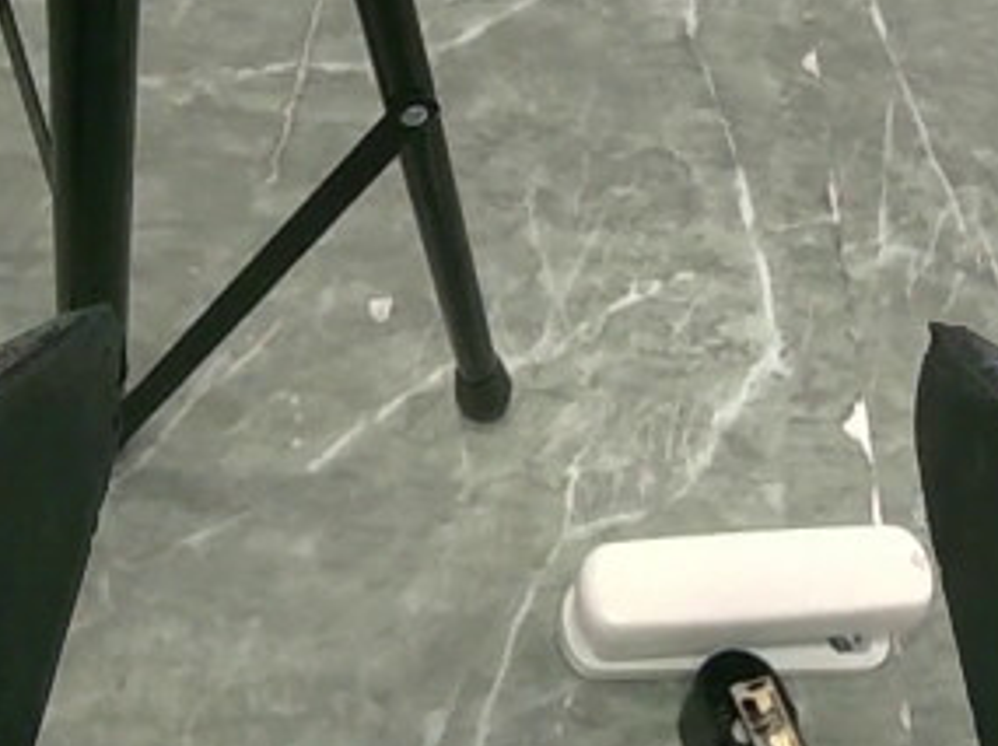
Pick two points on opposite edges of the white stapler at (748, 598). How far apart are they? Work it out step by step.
True size ≈ 3.2 cm
Opposite edges: (746, 533), (750, 648)
Apparent size = sqrt((750 - 746)^2 + (648 - 533)^2) = 115 px
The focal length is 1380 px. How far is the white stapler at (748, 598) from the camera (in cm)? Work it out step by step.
Distance from the camera = focal length * true size / apparent size = 1380 * 3.2 / 115 = 38.4 cm
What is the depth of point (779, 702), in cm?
38.0
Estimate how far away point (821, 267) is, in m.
0.545
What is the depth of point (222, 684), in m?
0.379
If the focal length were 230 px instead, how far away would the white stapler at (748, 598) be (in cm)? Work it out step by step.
Distance from the camera = focal length * true size / apparent size = 230 * 3.2 / 115 = 6.4 cm
